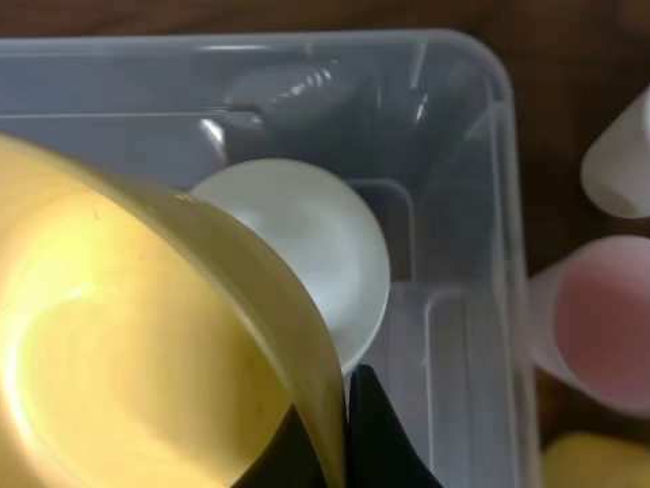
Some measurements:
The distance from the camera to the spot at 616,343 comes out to 19.0 centimetres.
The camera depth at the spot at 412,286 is 27.7 centimetres.
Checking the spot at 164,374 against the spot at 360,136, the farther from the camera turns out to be the spot at 360,136.
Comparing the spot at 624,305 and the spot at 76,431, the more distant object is the spot at 624,305.
